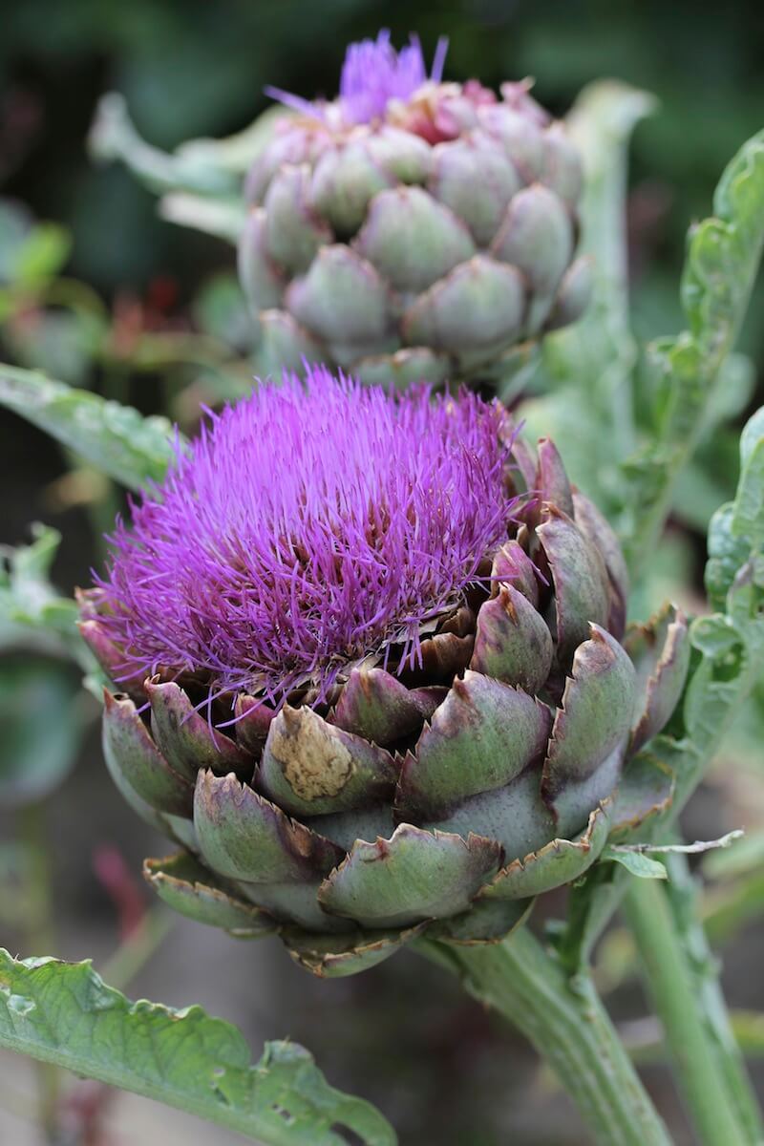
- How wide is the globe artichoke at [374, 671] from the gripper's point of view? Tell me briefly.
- 10.7 centimeters wide.
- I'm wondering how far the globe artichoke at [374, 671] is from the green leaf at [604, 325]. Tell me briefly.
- Just about 20.2 centimeters.
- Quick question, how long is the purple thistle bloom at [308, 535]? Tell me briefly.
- close to 8.2 centimeters
